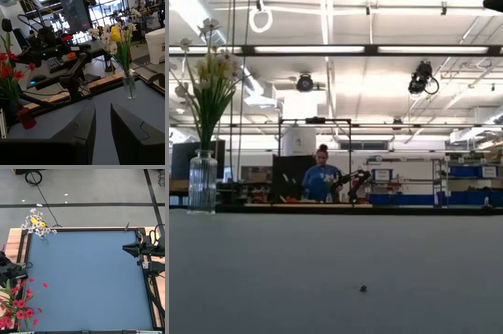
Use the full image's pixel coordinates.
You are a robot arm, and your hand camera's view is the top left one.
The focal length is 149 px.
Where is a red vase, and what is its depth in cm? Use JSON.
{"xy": [26, 117], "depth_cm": 69.0}
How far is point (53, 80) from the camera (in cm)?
109.8
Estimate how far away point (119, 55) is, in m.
0.584
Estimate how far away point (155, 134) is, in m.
0.062
